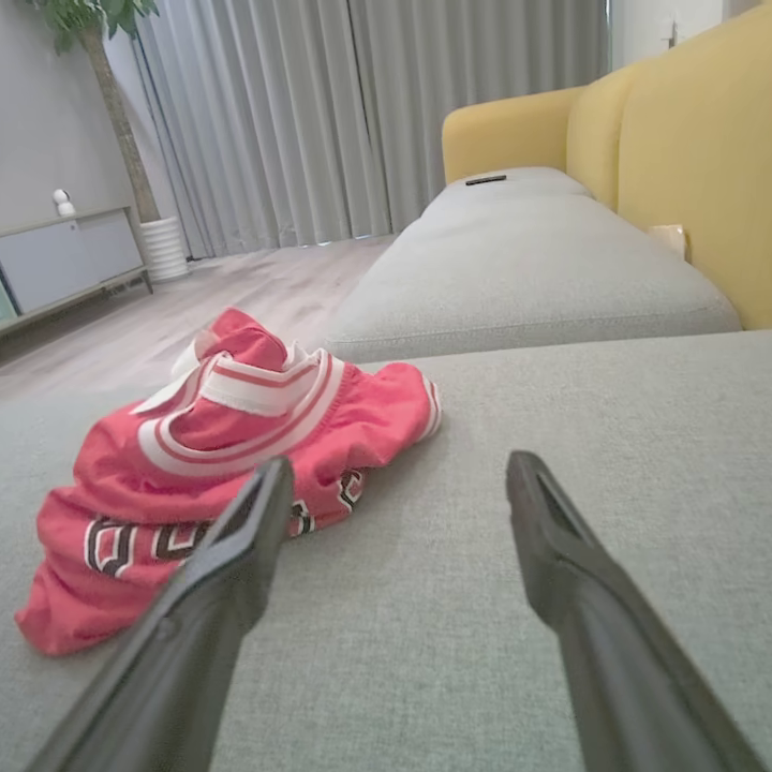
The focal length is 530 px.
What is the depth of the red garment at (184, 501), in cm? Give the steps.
Actual size ≈ 21.3 cm
Edges: (27, 638), (344, 363)
Size in the image = sqrt((344 - 27)^2 + (638 - 363)^2) = 420 px
Depth = focal length * actual size / size in the image = 530 * 21.3 / 420 = 26.9 cm
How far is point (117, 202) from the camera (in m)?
3.418
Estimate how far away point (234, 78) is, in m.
3.584
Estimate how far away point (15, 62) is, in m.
2.682
